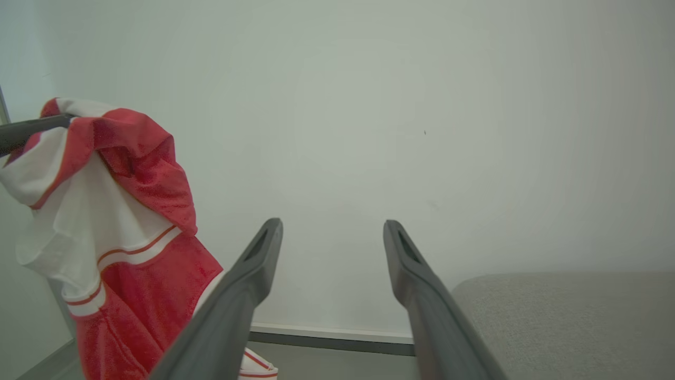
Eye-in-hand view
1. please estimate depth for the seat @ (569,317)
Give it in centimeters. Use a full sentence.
The depth at the seat @ (569,317) is 32.3 centimeters.
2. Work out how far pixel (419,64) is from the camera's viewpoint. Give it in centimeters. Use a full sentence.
Along the camera's viewing axis, pixel (419,64) is 50.8 centimeters out.
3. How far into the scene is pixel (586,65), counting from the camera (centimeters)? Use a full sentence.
Measured from the camera, pixel (586,65) is 44.7 centimeters away.
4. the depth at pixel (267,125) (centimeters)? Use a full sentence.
In camera coordinates, pixel (267,125) has a depth of 60.6 centimeters.
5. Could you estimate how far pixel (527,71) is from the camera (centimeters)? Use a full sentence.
Along the camera's viewing axis, pixel (527,71) is 47.3 centimeters out.
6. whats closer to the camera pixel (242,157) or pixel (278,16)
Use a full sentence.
Of pixel (242,157) and pixel (278,16), the camera is closer to pixel (278,16).
